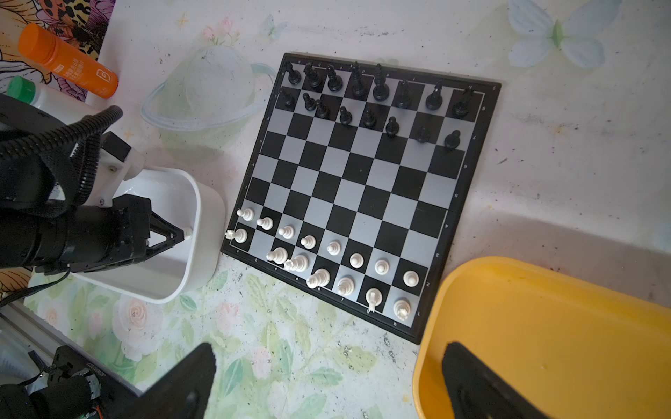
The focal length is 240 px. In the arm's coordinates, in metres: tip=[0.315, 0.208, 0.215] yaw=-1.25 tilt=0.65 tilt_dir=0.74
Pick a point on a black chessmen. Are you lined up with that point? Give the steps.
Black chessmen: at (381, 90)
Where the gripper would land, going straight down: (374, 286)
Error right in the image ≈ 0.014 m
Error up in the image ≈ 0.219 m
Image right, in the arm's axes = (cos(yaw), sin(yaw)) = (cos(-1.25), sin(-1.25)) = (0.315, -0.949)
Image up, in the arm's axes = (-sin(yaw), cos(yaw)) = (0.949, 0.315)
Move = error right * image right + error up * image up = 0.014 * (0.315, -0.949) + 0.219 * (0.949, 0.315) = (0.212, 0.056) m
Goal = tip + move = (0.315, 0.208) + (0.212, 0.056) = (0.527, 0.264) m
Distance to move = sqrt(0.212^2 + 0.056^2) = 0.219 m
Lined up (within 0.02 m)? 0.219 >= 0.02, so no
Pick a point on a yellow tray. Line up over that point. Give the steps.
Yellow tray: at (571, 341)
Where the gripper would land, going straight down: (374, 286)
Error right in the image ≈ 0.189 m
Error up in the image ≈ -0.045 m
Image right, in the arm's axes = (cos(yaw), sin(yaw)) = (cos(-1.25), sin(-1.25)) = (0.315, -0.949)
Image up, in the arm's axes = (-sin(yaw), cos(yaw)) = (0.949, 0.315)
Move = error right * image right + error up * image up = 0.189 * (0.315, -0.949) + (-0.045) * (0.949, 0.315) = (0.017, -0.194) m
Goal = tip + move = (0.315, 0.208) + (0.017, -0.194) = (0.332, 0.014) m
Distance to move = sqrt(0.017^2 + (-0.194)^2) = 0.195 m
Lined up to begin with (within 0.02 m)? 0.195 >= 0.02, so no
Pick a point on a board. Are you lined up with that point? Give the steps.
Board: at (369, 189)
Where the gripper would land, going straight down: (374, 286)
Error right in the image ≈ -0.005 m
Error up in the image ≈ 0.107 m
Image right, in the arm's axes = (cos(yaw), sin(yaw)) = (cos(-1.25), sin(-1.25)) = (0.315, -0.949)
Image up, in the arm's axes = (-sin(yaw), cos(yaw)) = (0.949, 0.315)
Move = error right * image right + error up * image up = -0.005 * (0.315, -0.949) + 0.107 * (0.949, 0.315) = (0.100, 0.038) m
Goal = tip + move = (0.315, 0.208) + (0.100, 0.038) = (0.415, 0.246) m
Distance to move = sqrt(0.100^2 + 0.038^2) = 0.107 m
Lined up (within 0.02 m)? 0.107 >= 0.02, so no
